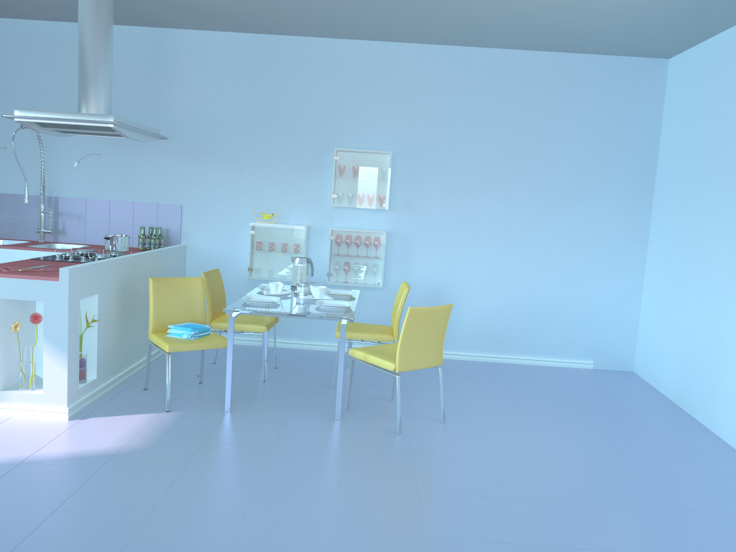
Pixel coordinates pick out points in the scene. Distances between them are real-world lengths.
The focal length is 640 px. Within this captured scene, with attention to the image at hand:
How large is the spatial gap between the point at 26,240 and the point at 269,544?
4.03m

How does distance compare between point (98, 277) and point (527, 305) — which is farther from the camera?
point (527, 305)

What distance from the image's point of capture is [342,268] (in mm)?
5051

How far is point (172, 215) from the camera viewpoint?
518cm

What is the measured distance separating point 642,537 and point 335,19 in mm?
3704

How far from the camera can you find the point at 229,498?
2.60 m

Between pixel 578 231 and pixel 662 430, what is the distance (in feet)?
6.04

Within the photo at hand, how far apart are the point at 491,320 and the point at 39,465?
3.49 m

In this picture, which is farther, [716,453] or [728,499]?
[716,453]

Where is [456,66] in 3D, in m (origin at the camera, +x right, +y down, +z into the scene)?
(0.70, -1.65, 5.01)

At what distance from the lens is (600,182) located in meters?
5.09

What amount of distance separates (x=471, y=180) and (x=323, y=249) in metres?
1.31

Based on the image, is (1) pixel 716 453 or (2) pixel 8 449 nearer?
(2) pixel 8 449

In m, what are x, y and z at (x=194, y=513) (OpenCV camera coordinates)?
(-0.67, 0.92, 2.46)

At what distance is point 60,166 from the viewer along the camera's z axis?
5.17 m

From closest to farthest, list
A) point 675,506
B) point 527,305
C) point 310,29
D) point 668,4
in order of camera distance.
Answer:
point 675,506 → point 668,4 → point 310,29 → point 527,305

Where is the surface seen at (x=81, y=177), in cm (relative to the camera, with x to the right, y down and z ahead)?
(-233, -80, 518)

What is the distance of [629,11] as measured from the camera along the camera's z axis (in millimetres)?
3895

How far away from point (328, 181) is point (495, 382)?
2040 millimetres

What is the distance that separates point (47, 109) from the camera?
202 inches

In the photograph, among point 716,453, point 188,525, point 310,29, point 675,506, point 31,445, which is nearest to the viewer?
point 188,525

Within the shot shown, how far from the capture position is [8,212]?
17.1 ft

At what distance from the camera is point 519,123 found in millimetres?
5049
